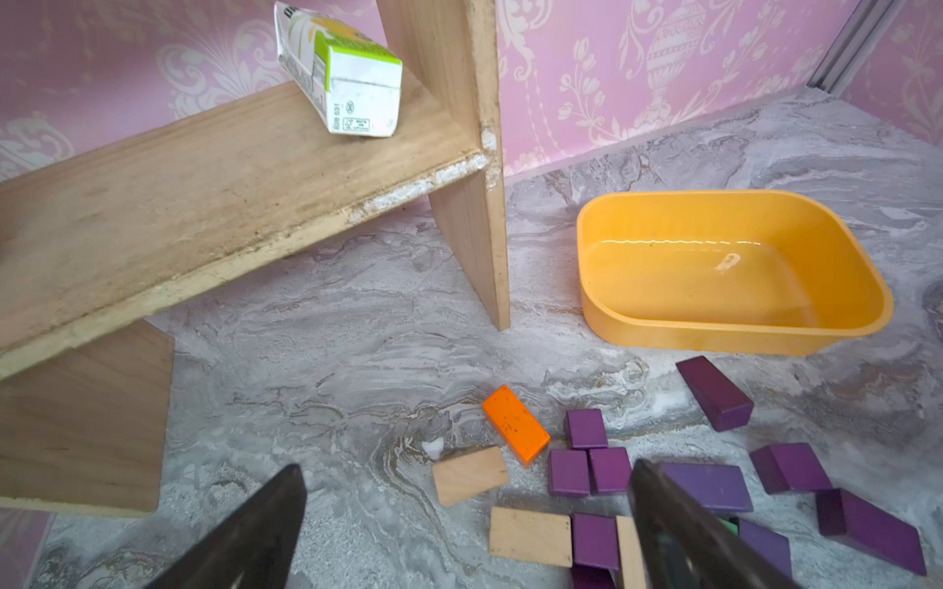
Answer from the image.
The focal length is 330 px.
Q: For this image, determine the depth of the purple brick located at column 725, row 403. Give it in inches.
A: 11.2 in
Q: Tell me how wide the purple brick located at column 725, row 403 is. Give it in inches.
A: 1.3 in
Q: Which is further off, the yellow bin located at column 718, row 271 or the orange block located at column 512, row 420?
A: The yellow bin
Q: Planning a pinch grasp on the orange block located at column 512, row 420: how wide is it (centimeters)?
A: 3.1 cm
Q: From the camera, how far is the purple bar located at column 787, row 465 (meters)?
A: 0.250 m
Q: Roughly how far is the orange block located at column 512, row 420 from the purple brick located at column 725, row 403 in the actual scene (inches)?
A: 7.2 in
